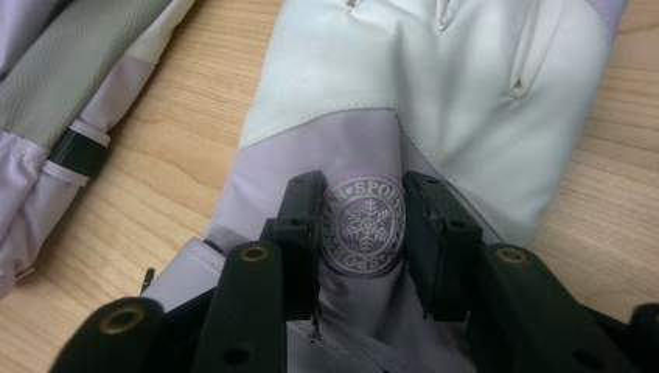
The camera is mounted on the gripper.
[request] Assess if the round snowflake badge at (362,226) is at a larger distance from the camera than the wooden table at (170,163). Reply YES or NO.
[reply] NO
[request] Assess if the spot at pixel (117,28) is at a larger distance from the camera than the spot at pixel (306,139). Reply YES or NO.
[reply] YES
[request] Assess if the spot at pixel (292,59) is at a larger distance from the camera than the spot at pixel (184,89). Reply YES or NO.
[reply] NO
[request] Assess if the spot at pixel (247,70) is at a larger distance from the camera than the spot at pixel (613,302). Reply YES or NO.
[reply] YES
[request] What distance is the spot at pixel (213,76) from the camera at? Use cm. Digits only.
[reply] 16.3
